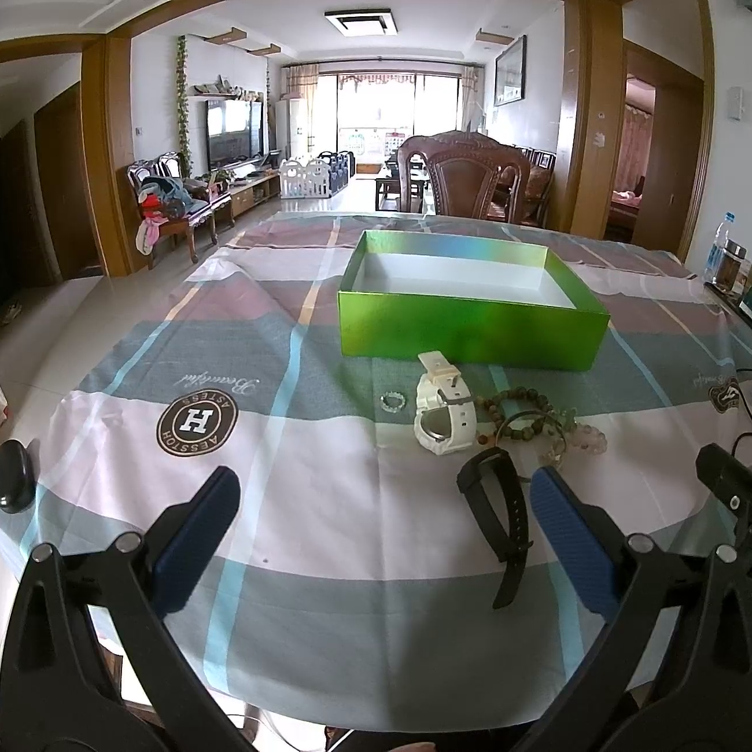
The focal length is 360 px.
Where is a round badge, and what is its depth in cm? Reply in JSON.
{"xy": [198, 421], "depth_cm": 27.9}
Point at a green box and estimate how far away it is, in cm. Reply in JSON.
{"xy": [474, 317], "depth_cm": 31.6}
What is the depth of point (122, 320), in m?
1.922
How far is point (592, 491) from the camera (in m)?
0.230
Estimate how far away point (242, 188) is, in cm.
349.4
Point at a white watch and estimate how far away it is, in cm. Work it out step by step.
Location: (435, 429)
Opposite edges: (445, 358), (445, 453)
Apparent size = 453 - 358 = 95 px
True size ~ 7.0 cm
Distance from the camera = focal length * true size / apparent size = 360 * 7.0 / 95 = 26.5 cm
